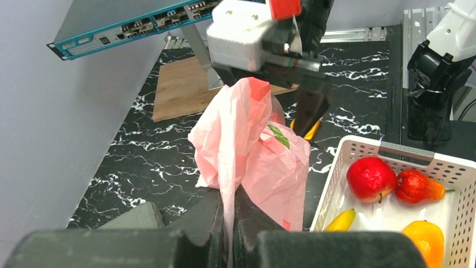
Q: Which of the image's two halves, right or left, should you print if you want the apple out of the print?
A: Left.
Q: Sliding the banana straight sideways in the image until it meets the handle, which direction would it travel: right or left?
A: Right.
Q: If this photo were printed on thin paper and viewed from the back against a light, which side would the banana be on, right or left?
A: Left.
